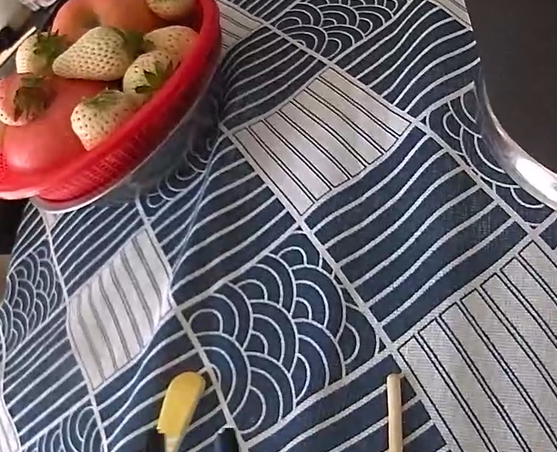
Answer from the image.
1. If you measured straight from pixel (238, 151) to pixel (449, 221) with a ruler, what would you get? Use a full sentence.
The 3D distance between pixel (238, 151) and pixel (449, 221) comes to 12.1 cm.
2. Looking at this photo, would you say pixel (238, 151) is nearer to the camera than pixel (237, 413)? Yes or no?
No.
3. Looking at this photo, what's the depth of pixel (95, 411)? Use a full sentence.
Pixel (95, 411) is at a depth of 22.0 cm.
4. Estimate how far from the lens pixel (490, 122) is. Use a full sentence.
Along the camera's viewing axis, pixel (490, 122) is 19.0 cm out.
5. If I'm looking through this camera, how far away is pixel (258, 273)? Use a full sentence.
From the viewpoint of this photo, pixel (258, 273) is 21.4 cm away.
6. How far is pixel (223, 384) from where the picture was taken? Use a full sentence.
The depth at pixel (223, 384) is 19.3 cm.
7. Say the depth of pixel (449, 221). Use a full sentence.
Pixel (449, 221) sits 18.2 cm from the camera.
